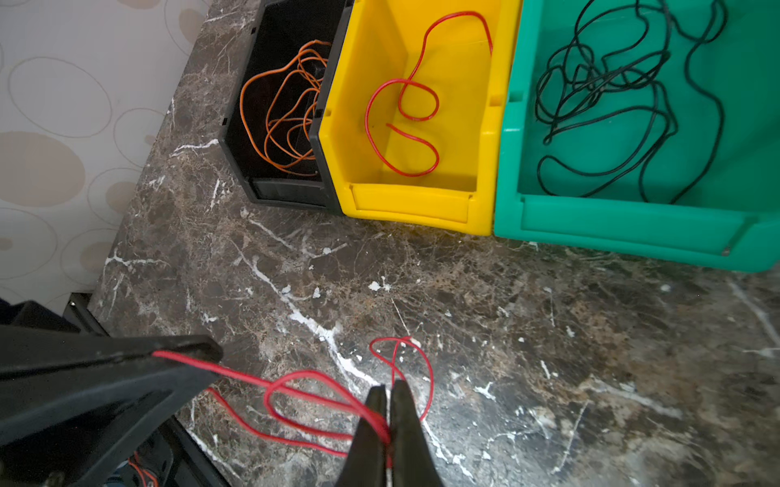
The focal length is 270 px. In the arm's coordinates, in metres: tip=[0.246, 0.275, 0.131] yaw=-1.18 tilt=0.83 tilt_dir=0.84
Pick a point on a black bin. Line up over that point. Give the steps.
Black bin: at (291, 22)
Spot straight below the gripper: (457, 355)
Gap right in the image ≈ -0.134 m
Gap up in the image ≈ 0.295 m
Image right, in the arm's axes = (cos(yaw), sin(yaw)) = (cos(-1.18), sin(-1.18)) = (0.381, -0.925)
Image up, in the arm's axes = (-sin(yaw), cos(yaw)) = (0.925, 0.381)
Move = gap right × image right + gap up × image up = -0.134 × (0.381, -0.925) + 0.295 × (0.925, 0.381) = (0.222, 0.236) m
Goal = tip + move = (0.246, 0.275) + (0.222, 0.236) = (0.468, 0.511) m
Length of the move = √(0.222² + 0.236²) = 0.324 m
Lined up before the move (within 0.02 m)? 0.324 ≥ 0.02, so no
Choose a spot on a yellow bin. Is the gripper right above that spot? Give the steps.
Yellow bin: at (448, 198)
Spot straight below the gripper: (457, 355)
Gap right in the image ≈ 0.010 m (measured parallel to the ground, though from here the point appears left of the landing spot)
Gap up in the image ≈ 0.097 m
Image right, in the arm's axes = (cos(yaw), sin(yaw)) = (cos(-1.18), sin(-1.18)) = (0.381, -0.925)
Image up, in the arm's axes = (-sin(yaw), cos(yaw)) = (0.925, 0.381)
Move = gap right × image right + gap up × image up = 0.010 × (0.381, -0.925) + 0.097 × (0.925, 0.381) = (0.094, 0.028) m
Goal = tip + move = (0.246, 0.275) + (0.094, 0.028) = (0.340, 0.303) m
Length of the move = √(0.094² + 0.028²) = 0.098 m
Lined up (within 0.02 m)? 0.098 ≥ 0.02, so no
